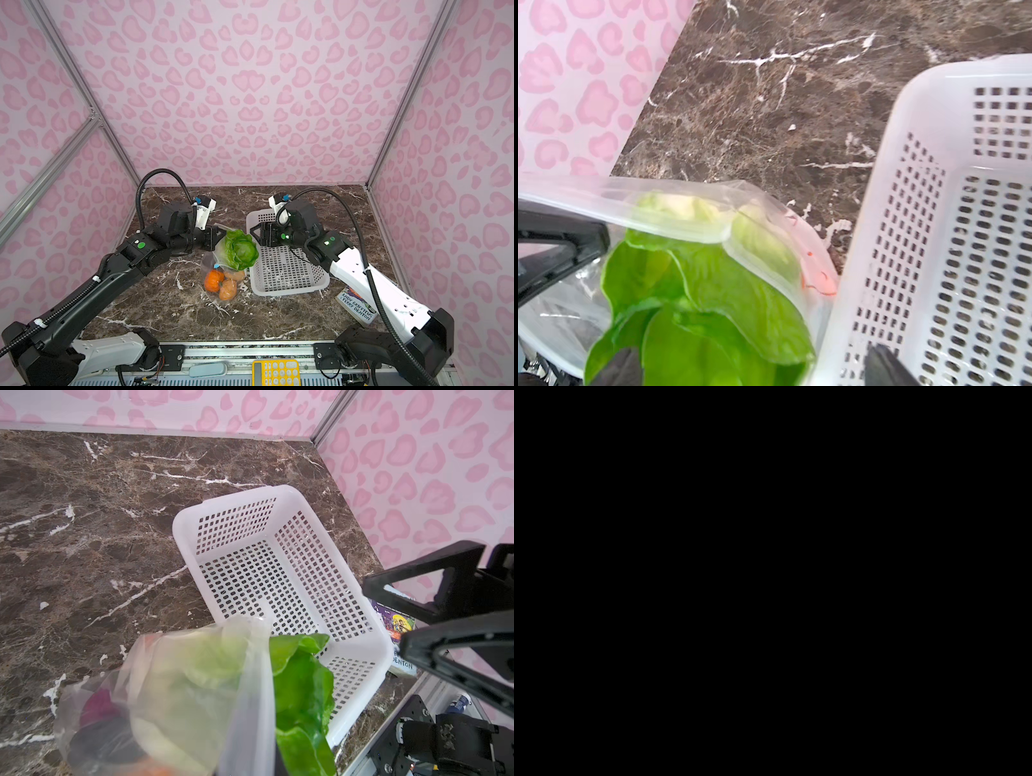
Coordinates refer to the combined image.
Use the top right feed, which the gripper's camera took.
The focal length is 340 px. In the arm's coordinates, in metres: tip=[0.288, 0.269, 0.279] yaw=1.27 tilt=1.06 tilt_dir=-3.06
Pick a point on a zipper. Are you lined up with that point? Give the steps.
Zipper: at (582, 195)
Spot straight below the gripper: (919, 359)
Offset right in the picture ≈ -0.089 m
Offset up in the picture ≈ 0.068 m
Picture right, in the arm's axes = (cos(yaw), sin(yaw)) = (cos(1.27), sin(1.27)) = (0.296, 0.955)
Picture up, in the arm's axes = (-sin(yaw), cos(yaw)) = (-0.955, 0.296)
Move = offset right × picture right + offset up × picture up = -0.089 × (0.296, 0.955) + 0.068 × (-0.955, 0.296) = (-0.091, -0.065) m
Goal = tip + move = (0.288, 0.269) + (-0.091, -0.065) = (0.197, 0.204) m
Length of the move = √((-0.091)² + (-0.065)²) = 0.112 m
Lined up (within 0.02 m)? 0.112 ≥ 0.02, so no
